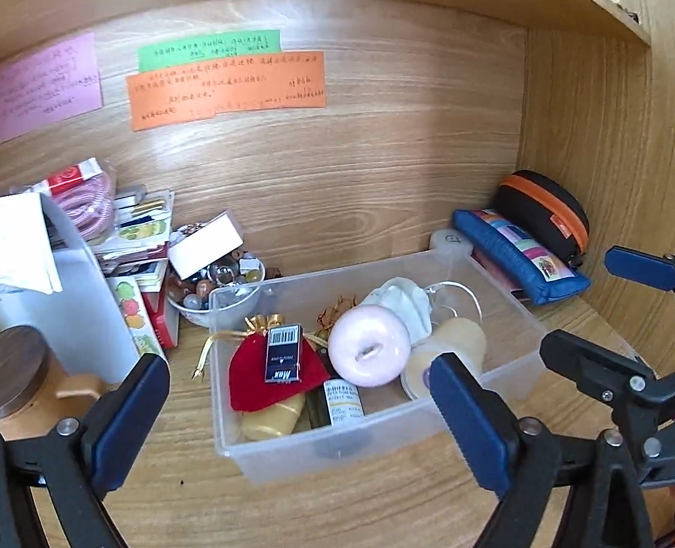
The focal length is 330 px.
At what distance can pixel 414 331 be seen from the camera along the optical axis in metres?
0.257

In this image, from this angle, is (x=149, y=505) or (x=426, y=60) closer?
(x=149, y=505)

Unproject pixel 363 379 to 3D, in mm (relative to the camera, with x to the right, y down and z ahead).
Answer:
(20, 75, 228)

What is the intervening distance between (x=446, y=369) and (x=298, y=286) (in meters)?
0.217

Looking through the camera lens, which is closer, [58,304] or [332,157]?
[58,304]

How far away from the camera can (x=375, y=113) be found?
1.161ft

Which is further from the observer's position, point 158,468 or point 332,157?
point 332,157

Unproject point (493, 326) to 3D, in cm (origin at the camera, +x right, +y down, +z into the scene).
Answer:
(15.4, 5.2, 29.6)

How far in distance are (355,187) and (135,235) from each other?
0.846 ft

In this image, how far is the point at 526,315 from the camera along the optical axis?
9.79 inches

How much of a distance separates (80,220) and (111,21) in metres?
0.204

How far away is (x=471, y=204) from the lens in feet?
1.550

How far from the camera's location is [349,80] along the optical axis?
12.65 inches

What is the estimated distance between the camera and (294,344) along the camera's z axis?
25.1 cm

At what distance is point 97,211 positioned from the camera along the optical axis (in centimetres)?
22.1

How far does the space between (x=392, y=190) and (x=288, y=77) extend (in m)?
0.193

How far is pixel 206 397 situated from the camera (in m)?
0.269
